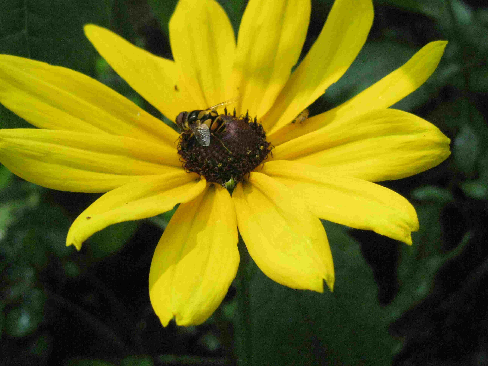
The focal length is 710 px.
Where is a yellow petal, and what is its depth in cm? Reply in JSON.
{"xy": [371, 147], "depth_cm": 11.2}
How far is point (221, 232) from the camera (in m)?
0.107
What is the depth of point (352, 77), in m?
0.159
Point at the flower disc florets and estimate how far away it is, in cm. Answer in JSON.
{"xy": [226, 150], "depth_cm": 12.1}
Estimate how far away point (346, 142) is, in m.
0.114
